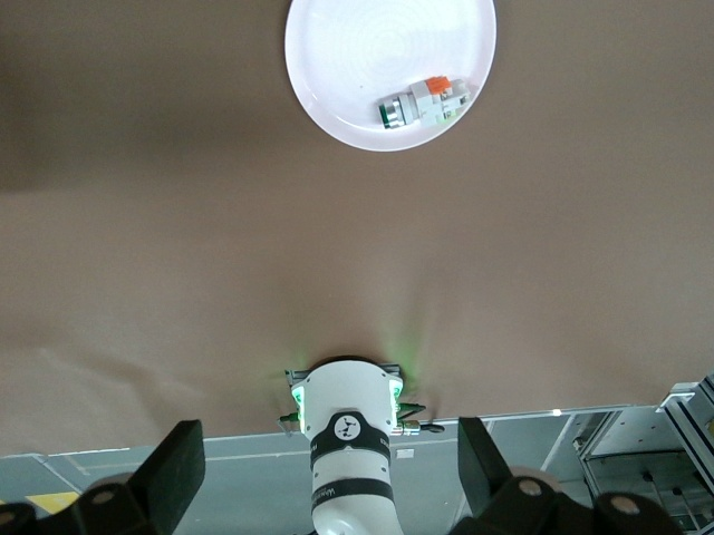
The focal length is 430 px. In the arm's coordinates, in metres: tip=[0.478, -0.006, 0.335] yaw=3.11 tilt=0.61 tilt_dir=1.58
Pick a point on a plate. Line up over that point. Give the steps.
Plate: pixel (355, 52)
Where the gripper would land: (332, 102)
Error right in the image ≈ 0.023 m
Error up in the image ≈ 0.044 m
Image right, in the arm's axes = (cos(yaw), sin(yaw)) = (cos(3.11), sin(3.11)) = (-1.000, 0.032)
Image up, in the arm's axes = (-sin(yaw), cos(yaw)) = (-0.032, -1.000)
Move = error right · image right + error up · image up = 0.023 · (-1.000, 0.032) + 0.044 · (-0.032, -1.000) = (-0.024, -0.043) m
New position = tip + move = (0.478, -0.006) + (-0.024, -0.043) = (0.454, -0.049) m
Length of the move = √((-0.024)² + (-0.043)²) = 0.049 m
Lined up before moving (within 0.02 m)? 0.049 ≥ 0.02, so no
